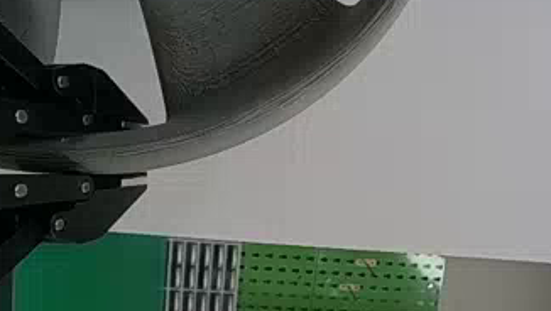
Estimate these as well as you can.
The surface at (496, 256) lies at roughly 41 cm from the camera.
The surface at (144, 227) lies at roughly 39 cm from the camera.
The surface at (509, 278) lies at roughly 144 cm from the camera.
